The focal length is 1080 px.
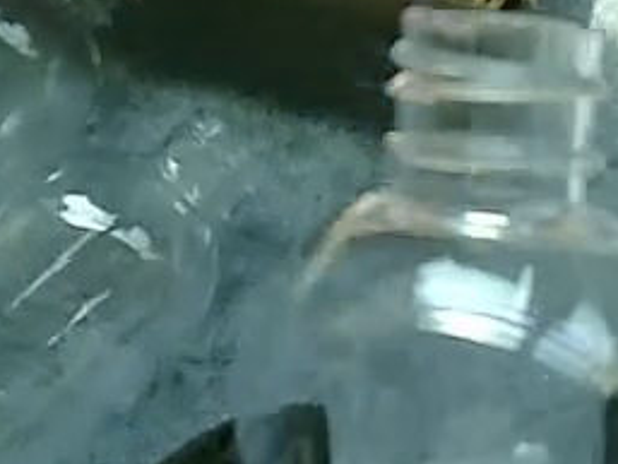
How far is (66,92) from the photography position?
230 mm

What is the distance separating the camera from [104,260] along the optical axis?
22.4 centimetres

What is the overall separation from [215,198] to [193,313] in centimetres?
2.3

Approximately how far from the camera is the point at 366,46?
22.6 centimetres

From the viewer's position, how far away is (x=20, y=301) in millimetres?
224

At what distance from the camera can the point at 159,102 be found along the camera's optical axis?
0.747 ft

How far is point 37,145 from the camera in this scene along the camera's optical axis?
228 millimetres

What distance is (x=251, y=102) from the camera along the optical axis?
8.91 inches

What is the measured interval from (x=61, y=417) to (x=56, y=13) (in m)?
0.08

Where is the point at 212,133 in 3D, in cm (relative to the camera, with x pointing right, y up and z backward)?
(-1.9, 2.0, -22.6)

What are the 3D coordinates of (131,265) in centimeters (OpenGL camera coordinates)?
(-3.4, -0.7, -22.3)

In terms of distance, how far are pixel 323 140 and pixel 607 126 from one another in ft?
0.19

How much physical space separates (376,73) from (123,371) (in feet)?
0.25

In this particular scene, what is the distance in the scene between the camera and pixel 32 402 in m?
0.22

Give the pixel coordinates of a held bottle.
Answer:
(472, 342)
